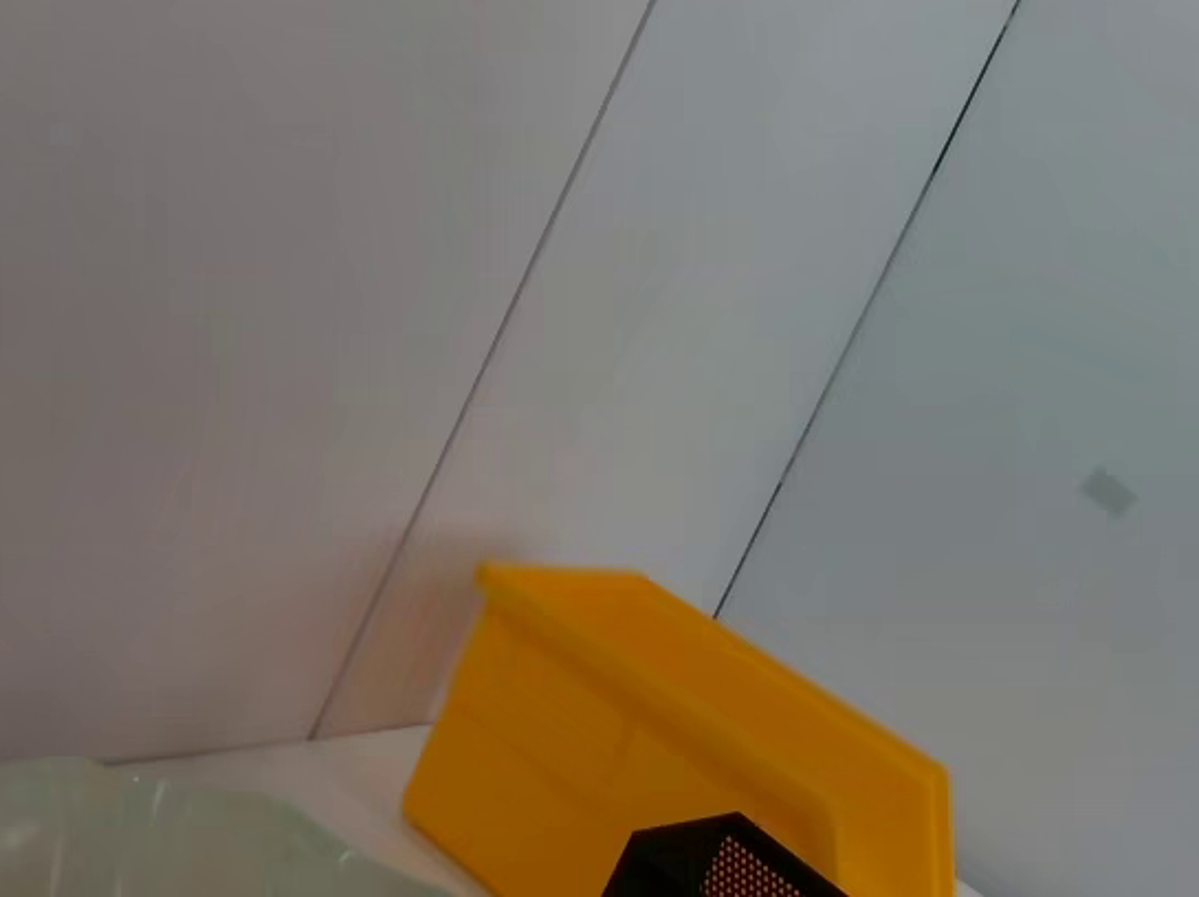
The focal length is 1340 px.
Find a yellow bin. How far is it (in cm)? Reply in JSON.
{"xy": [606, 715], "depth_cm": 53.7}
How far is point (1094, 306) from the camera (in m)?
0.877
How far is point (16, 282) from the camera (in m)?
0.408
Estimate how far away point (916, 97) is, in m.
0.859
